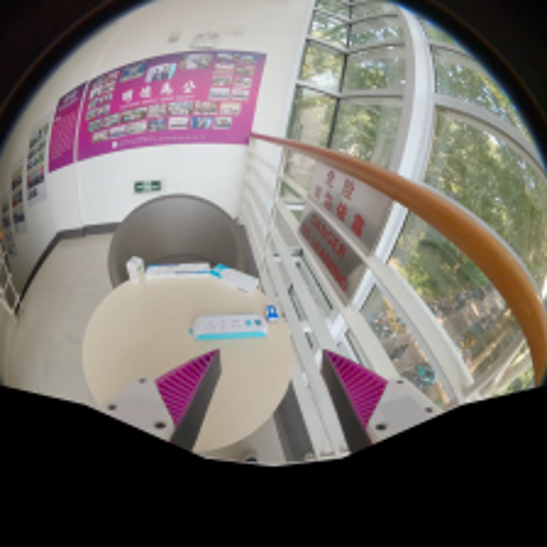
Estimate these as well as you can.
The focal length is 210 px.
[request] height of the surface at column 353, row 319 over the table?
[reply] 10 cm
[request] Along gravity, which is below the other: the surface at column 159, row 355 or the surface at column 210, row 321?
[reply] The surface at column 159, row 355
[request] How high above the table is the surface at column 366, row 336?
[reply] 10 cm
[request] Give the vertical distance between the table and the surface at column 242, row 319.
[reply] 3 cm
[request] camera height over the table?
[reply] 47 cm
